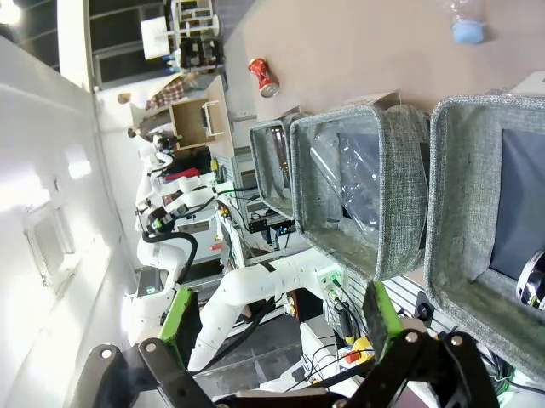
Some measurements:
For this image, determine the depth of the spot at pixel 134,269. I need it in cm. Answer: 523.1 cm
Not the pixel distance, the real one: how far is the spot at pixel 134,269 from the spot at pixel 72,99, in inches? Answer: 125.0 in
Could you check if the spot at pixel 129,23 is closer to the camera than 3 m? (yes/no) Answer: No
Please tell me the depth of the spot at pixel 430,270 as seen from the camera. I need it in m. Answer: 0.304 m
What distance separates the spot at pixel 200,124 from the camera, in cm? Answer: 233.1 cm
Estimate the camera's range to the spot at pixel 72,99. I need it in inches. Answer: 150.6 in
